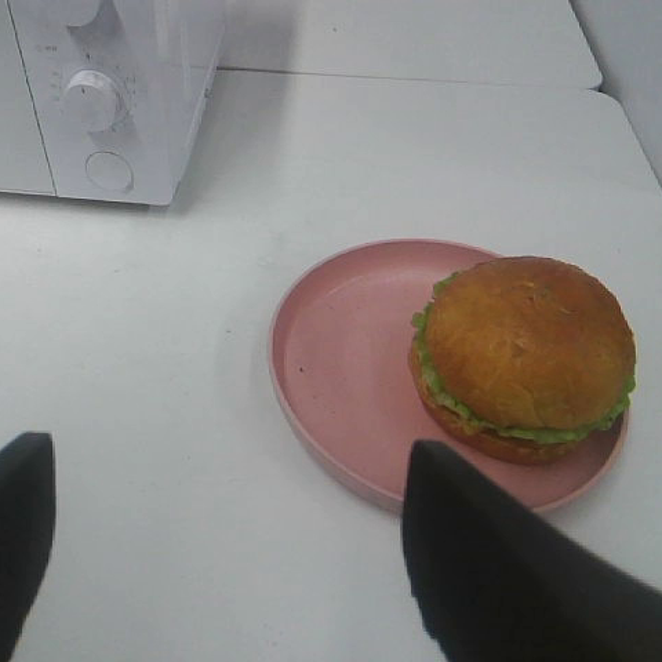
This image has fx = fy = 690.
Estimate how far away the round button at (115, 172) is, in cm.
53.3
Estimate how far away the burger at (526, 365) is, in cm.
35.7
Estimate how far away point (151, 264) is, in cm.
50.9
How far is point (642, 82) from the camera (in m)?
0.61
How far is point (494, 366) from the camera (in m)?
0.34
